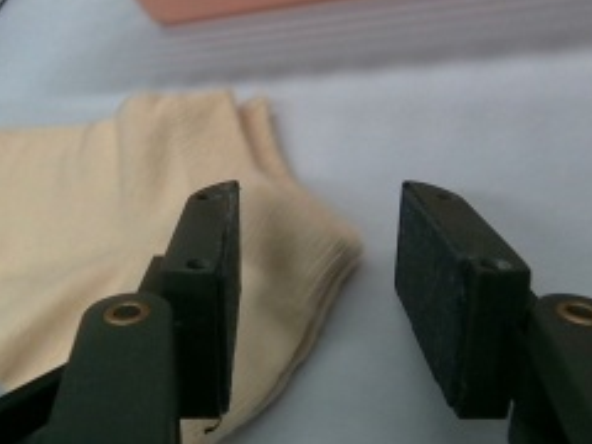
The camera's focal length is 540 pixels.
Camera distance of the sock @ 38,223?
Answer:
0.16 meters
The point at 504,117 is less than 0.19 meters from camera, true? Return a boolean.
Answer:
true
